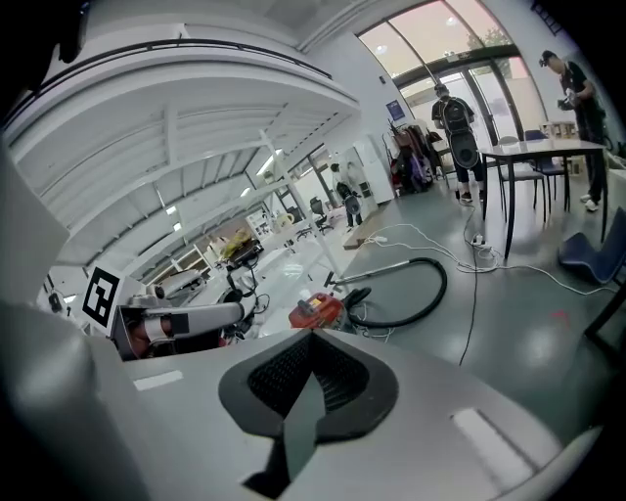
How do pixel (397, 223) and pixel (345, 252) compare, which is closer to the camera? In the depth comparison of pixel (397, 223) and pixel (345, 252), the closer one is pixel (397, 223).
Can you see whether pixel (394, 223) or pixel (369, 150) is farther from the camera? Out of pixel (394, 223) and pixel (369, 150), the one further from the camera is pixel (369, 150).
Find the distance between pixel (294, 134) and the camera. The distance between the lens and pixel (294, 134) is 11.1 feet.
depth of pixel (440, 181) In this image, the depth of pixel (440, 181) is roughly 9.1 feet.
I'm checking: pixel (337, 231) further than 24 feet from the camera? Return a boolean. false
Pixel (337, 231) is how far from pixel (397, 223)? Pixel (337, 231) lies at a distance from pixel (397, 223) of about 7.3 feet.
